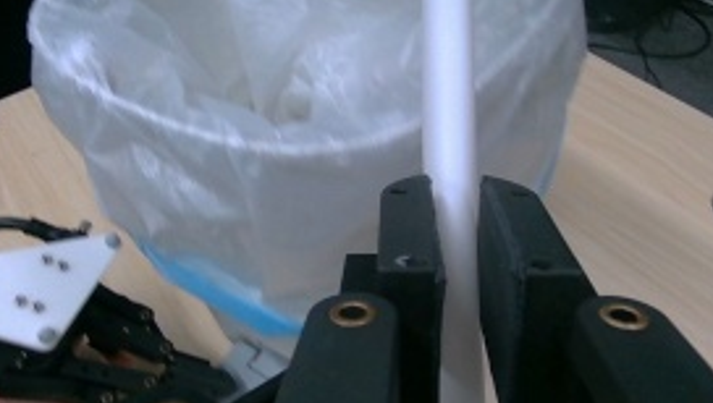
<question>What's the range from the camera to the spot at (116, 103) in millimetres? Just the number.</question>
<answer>178</answer>
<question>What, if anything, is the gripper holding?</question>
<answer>It is holding a long, thin white object that looks like a stick or tube.</answer>
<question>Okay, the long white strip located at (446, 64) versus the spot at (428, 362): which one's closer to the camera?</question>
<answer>spot at (428, 362)</answer>
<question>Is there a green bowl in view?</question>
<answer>No, there is no green bowl in view.</answer>
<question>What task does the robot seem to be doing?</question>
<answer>Probably putting something in a bin.</answer>
